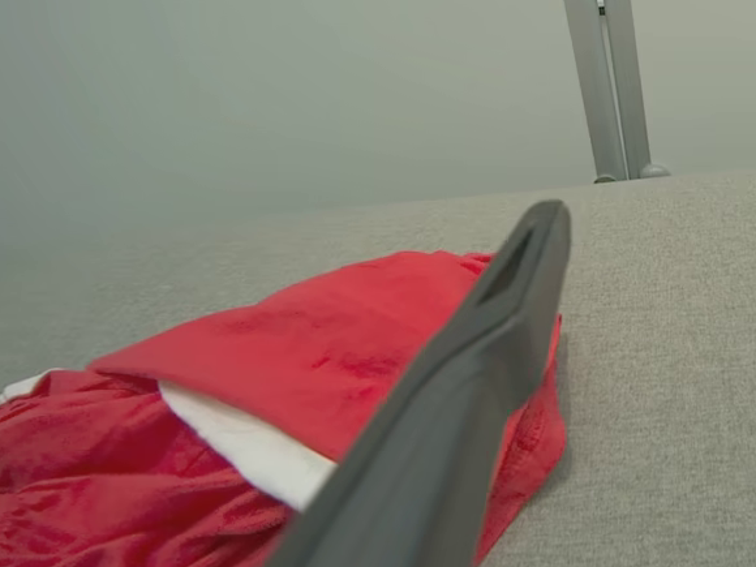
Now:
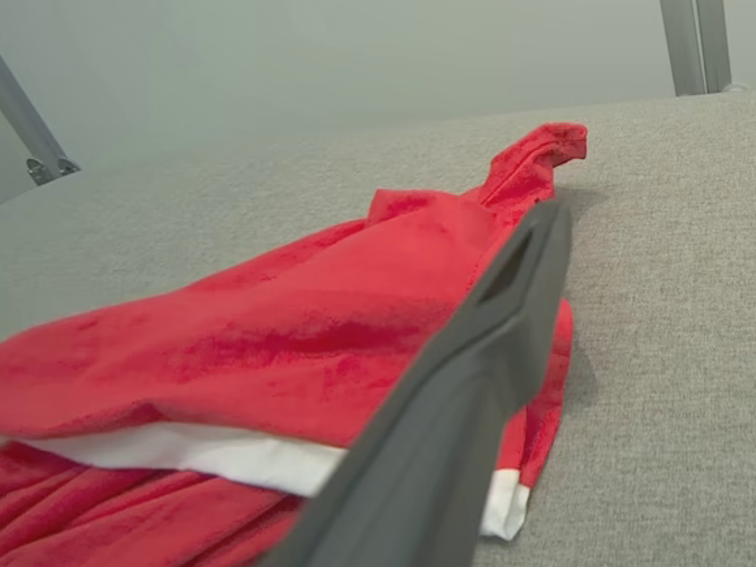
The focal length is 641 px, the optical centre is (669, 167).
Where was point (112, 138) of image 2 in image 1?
[6, 219]
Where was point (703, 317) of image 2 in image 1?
[594, 410]
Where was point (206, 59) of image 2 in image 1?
[114, 138]
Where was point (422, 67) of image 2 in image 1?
[342, 148]
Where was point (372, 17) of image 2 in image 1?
[292, 99]
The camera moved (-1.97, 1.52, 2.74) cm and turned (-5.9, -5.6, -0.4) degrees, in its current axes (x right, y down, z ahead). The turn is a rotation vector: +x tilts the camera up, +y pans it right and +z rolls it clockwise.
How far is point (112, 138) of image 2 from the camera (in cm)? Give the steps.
In image 1: (6, 219)
Lens distortion: too large to triangulate
Depth by eye ≈ 87.4 cm
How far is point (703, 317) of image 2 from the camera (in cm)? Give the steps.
In image 1: (594, 410)
Lens distortion: small
Corrected for the turn = (594, 410) rotated by (5.9, 5.6, 0.4) degrees = (657, 335)
Disparity in x = 657 − 703 = -46 px
Pixels from centre = 657 − 669 = -12 px
Depth = (focal length × move right − pixels from centre × move ahead) ÷ disparity = (641 × (-1.97) − (-12) × 2.74) ÷ (-46) = (-1262.77 − (-32.88)) ÷ (-46) = -1229.89 ÷ (-46) = 26.7 cm
